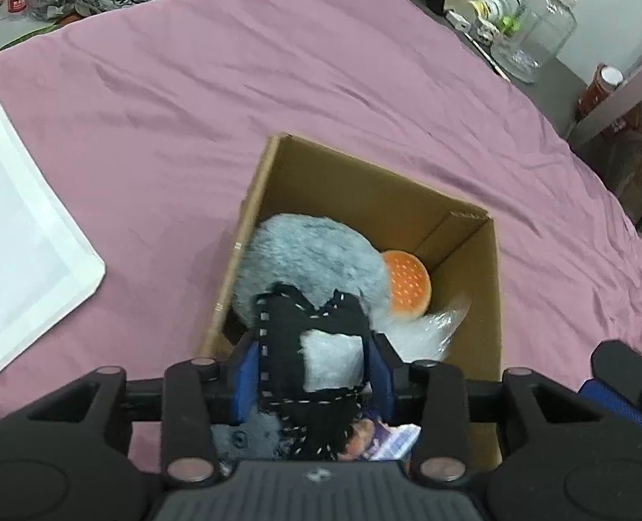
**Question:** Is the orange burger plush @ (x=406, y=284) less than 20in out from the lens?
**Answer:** yep

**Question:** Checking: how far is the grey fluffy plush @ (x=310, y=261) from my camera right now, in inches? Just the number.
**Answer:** 8.5

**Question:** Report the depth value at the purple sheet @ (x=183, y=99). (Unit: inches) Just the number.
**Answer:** 14.0

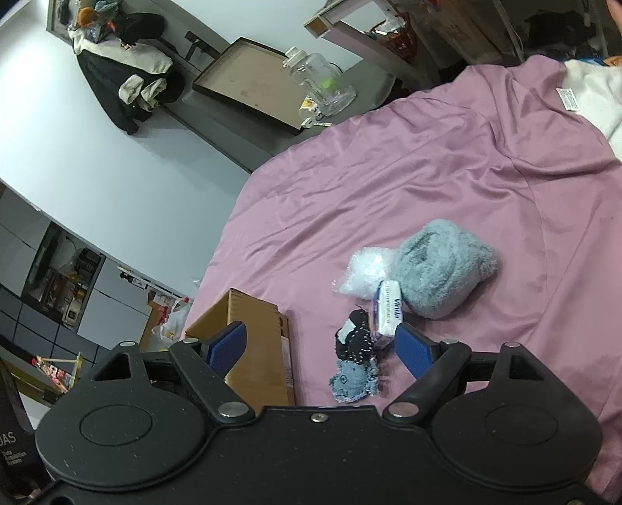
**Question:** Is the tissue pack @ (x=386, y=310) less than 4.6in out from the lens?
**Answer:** nope

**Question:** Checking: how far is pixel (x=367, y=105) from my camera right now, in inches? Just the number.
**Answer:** 24.2

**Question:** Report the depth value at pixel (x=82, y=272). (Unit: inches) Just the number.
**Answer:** 82.7

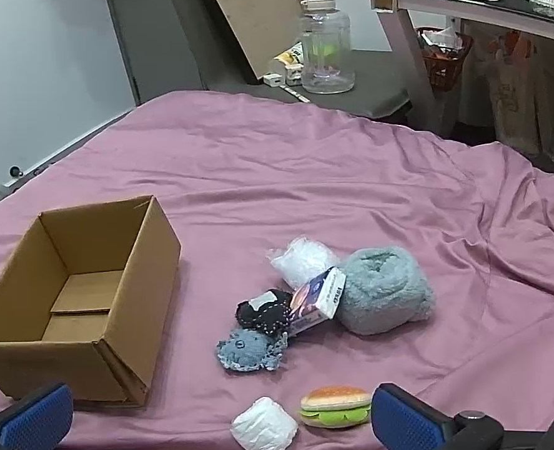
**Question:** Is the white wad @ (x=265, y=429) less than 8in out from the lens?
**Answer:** nope

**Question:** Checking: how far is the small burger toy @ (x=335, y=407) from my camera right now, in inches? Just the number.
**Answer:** 13.2

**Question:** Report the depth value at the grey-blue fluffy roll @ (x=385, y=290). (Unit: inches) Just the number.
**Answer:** 15.4

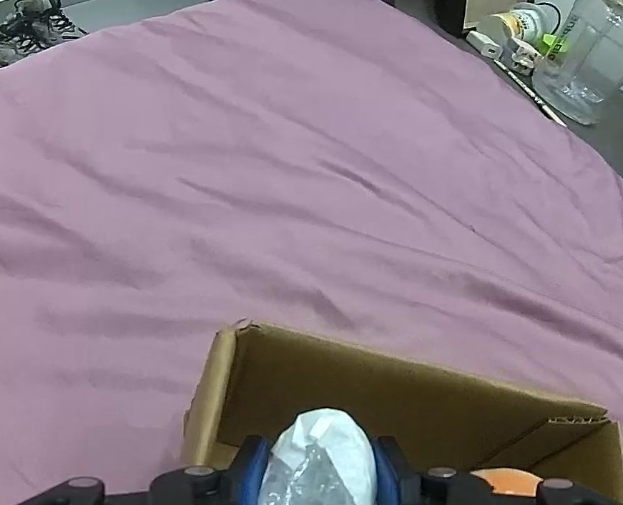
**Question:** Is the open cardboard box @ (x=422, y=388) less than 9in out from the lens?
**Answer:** yep

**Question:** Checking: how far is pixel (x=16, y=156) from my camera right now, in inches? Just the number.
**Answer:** 11.7

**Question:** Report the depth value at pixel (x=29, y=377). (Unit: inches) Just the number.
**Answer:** 8.6

